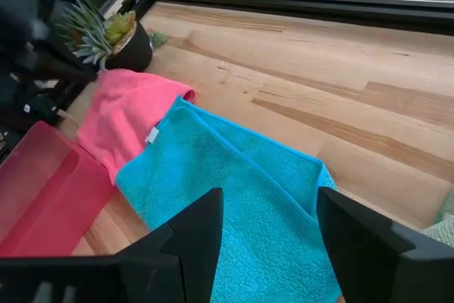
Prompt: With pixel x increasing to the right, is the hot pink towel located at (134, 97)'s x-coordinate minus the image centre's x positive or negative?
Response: Negative

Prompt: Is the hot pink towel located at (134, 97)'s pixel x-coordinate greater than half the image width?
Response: No

